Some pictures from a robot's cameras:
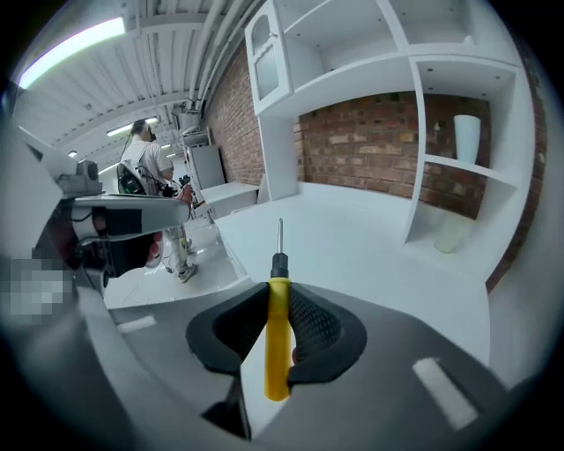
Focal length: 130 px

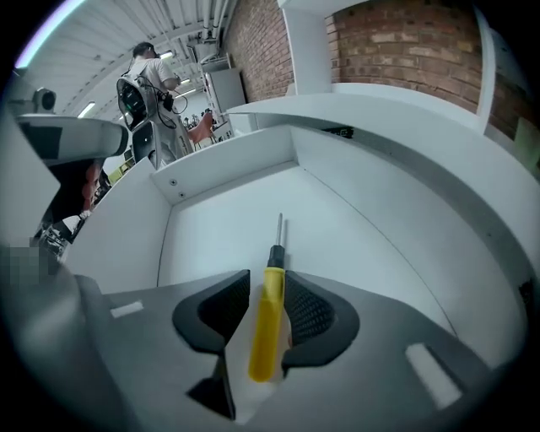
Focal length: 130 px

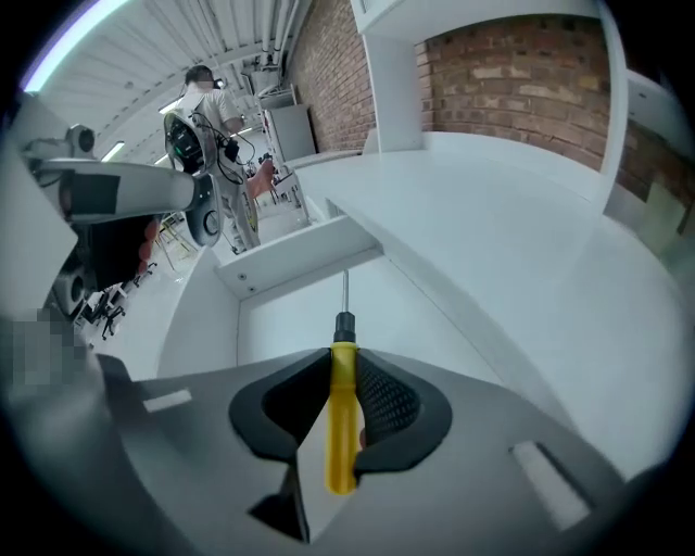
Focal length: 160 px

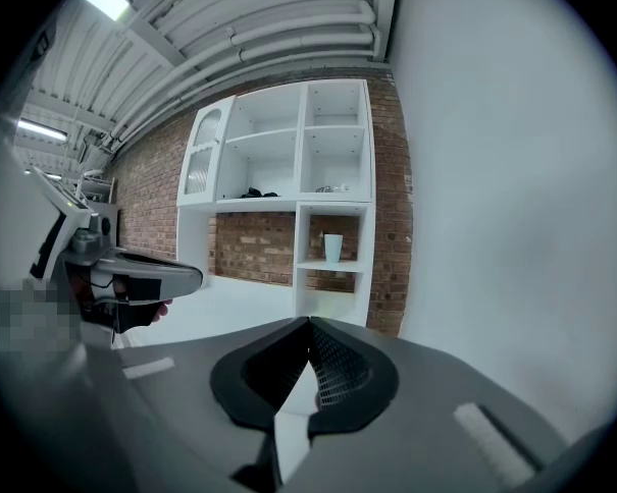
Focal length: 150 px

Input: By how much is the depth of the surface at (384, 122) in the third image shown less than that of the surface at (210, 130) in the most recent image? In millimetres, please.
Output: 157mm
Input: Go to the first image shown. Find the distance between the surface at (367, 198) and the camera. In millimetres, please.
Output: 568mm
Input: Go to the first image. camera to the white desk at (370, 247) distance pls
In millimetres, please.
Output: 332mm
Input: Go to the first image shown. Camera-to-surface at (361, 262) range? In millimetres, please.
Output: 292mm
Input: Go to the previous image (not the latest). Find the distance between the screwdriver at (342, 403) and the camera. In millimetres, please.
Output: 97mm
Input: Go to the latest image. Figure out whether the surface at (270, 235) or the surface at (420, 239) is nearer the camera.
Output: the surface at (420, 239)
